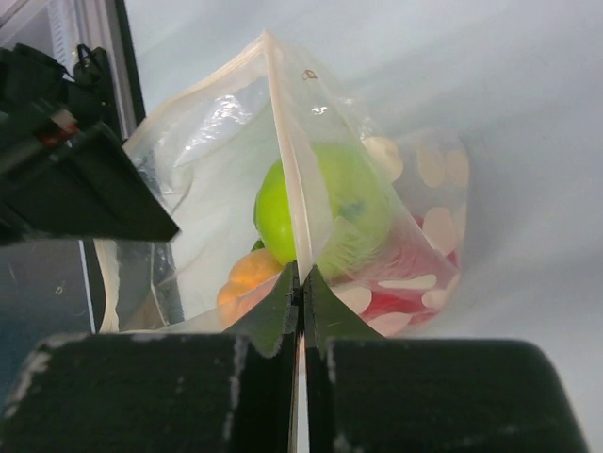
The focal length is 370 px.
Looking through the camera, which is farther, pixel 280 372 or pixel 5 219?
pixel 5 219

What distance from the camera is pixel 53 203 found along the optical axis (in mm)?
197

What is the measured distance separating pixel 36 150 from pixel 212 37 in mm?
349

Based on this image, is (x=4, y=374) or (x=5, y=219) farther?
(x=4, y=374)

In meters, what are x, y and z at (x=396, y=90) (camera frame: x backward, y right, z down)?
(-0.365, 0.084, -0.132)

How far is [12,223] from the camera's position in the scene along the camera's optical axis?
0.185 metres

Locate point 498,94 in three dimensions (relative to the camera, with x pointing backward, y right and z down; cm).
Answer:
(-32.5, 16.5, -11.4)

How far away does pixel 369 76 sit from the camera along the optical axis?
1.241 ft

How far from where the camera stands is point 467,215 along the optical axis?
12.91 inches

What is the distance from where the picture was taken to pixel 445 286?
313 mm

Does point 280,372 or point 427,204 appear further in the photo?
point 427,204

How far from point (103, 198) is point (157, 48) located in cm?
39.1

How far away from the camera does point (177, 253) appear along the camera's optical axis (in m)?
0.463

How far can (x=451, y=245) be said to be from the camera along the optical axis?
12.52 inches

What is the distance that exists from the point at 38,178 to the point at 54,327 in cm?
47.6

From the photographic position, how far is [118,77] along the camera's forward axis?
542mm

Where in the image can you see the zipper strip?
(286, 160)

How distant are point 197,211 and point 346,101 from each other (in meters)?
0.213
